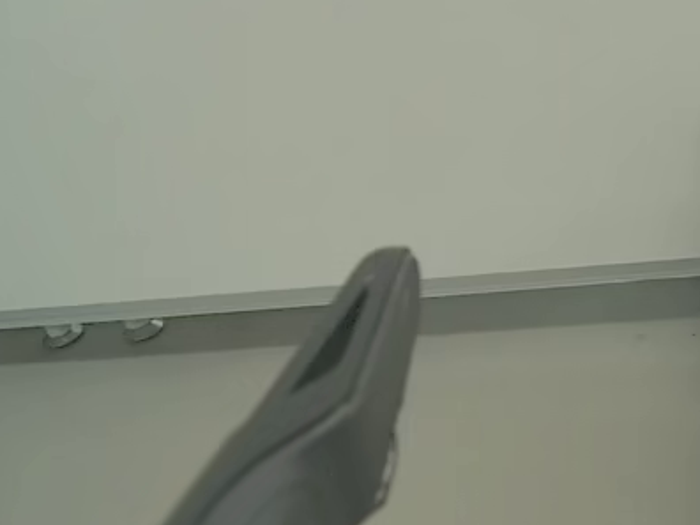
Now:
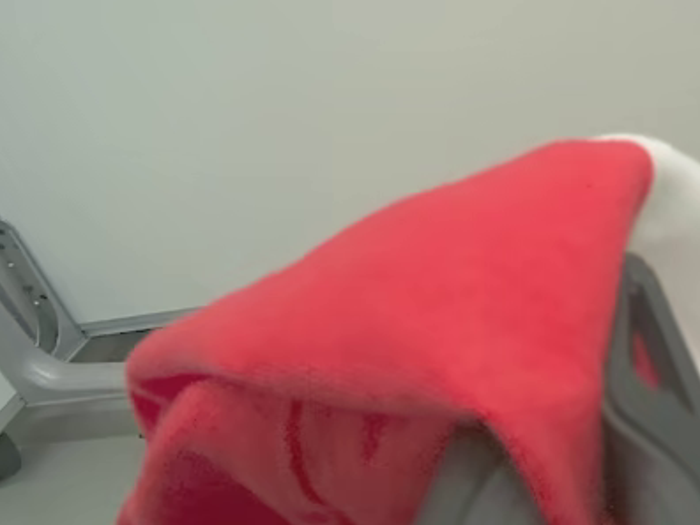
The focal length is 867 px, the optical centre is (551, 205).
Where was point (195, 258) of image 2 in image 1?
out of view
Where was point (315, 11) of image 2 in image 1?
out of view
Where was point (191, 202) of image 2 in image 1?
out of view
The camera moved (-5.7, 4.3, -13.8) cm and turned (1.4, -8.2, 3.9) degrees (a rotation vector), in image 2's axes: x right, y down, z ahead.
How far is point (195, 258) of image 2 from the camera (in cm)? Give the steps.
Same point in image 1: out of view, so can't triangulate
Depth: about 99.9 cm
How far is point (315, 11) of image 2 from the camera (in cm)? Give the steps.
Same point in image 1: out of view, so can't triangulate
Depth: about 83.0 cm
